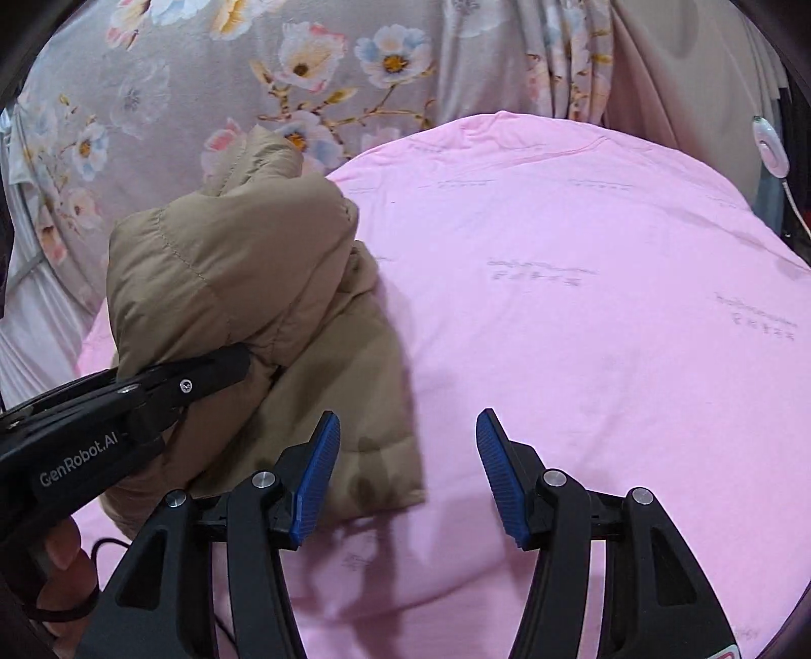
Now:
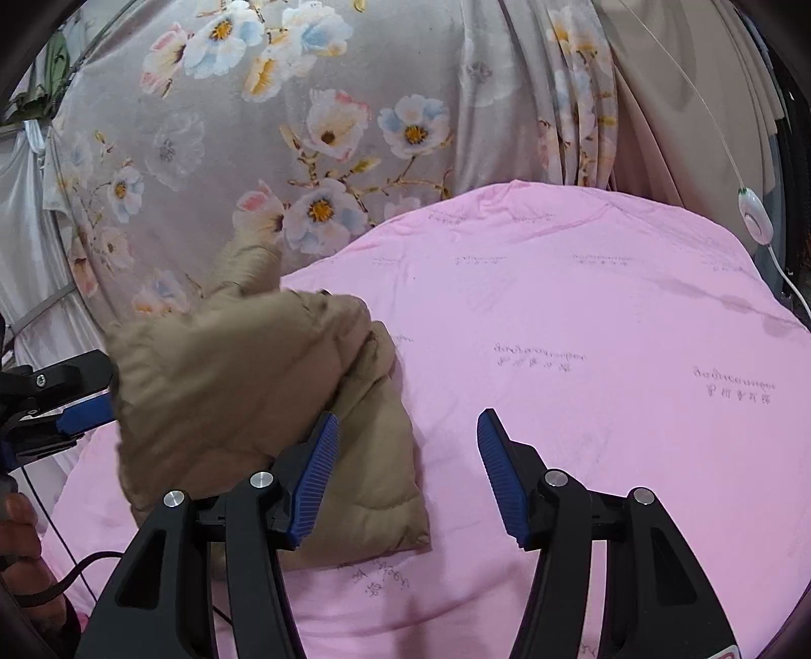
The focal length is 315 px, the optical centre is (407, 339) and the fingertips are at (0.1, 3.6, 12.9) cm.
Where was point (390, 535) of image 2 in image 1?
[380, 487]
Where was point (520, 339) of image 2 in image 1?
[517, 254]
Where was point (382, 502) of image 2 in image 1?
[372, 444]
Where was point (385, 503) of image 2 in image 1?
[375, 444]
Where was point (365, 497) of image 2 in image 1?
[353, 440]
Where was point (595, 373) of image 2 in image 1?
[607, 290]
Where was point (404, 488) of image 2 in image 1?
[394, 425]
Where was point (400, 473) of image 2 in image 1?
[390, 407]
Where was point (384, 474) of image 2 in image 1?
[374, 410]
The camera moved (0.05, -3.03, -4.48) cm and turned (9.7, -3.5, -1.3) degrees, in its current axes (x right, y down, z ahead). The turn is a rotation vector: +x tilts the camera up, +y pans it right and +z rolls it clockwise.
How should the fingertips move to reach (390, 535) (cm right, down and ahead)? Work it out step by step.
Same point in image 1: (380, 487)
Lens distortion: too large to triangulate
Depth ≈ 17.1 cm
Right of the camera ≈ -1.1 cm
Down from the camera ≈ 12.3 cm
Offset = (right, down, depth) - fingertips = (-1.1, 12.3, 17.1) - (0.1, 3.6, 12.9) = (-1.2, 8.7, 4.2) cm
Would the fingertips close on that exact spot? no
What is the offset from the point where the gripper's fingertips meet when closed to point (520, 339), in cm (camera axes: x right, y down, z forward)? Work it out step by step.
Same point in image 1: (517, 254)
Lens distortion: too large to triangulate
Depth ≈ 31.9 cm
Right of the camera ≈ 12.0 cm
Down from the camera ≈ -0.1 cm
Offset = (right, down, depth) - fingertips = (12.0, -0.1, 31.9) - (0.1, 3.6, 12.9) = (11.9, -3.7, 19.0) cm
Would the fingertips close on that exact spot? no
